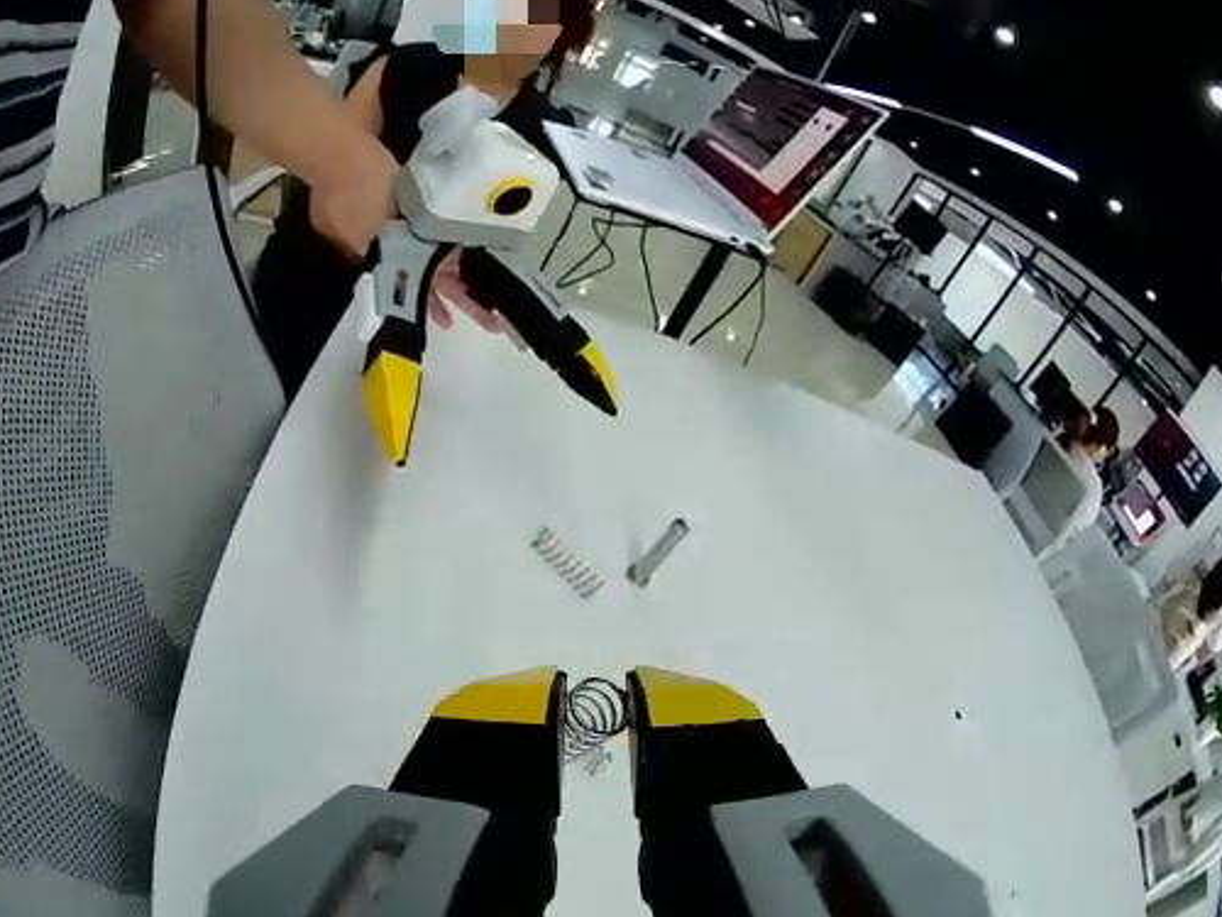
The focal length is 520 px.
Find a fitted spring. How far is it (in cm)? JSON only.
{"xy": [575, 573], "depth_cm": 32.8}
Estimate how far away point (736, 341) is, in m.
2.616
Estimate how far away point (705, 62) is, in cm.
368.6
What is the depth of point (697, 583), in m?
0.369
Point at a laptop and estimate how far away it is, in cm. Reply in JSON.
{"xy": [778, 135], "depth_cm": 58.1}
